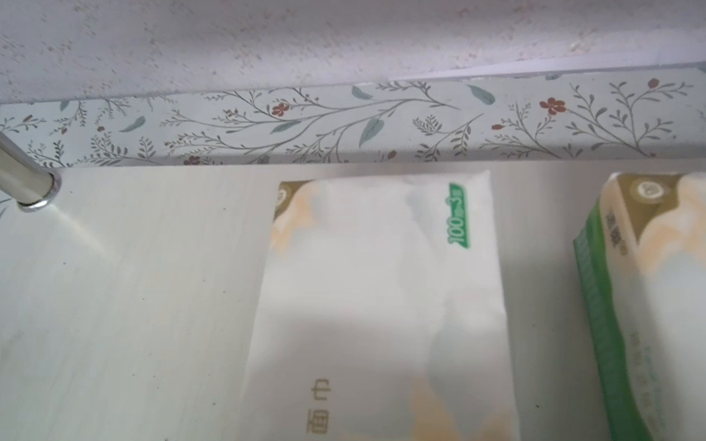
1. Can you see the white pack?
Yes.
2. From the camera's viewpoint, is point (150, 388) closer in than point (237, 88)?
Yes.
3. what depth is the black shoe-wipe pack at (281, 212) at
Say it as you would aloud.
No black shoe-wipe pack in view.
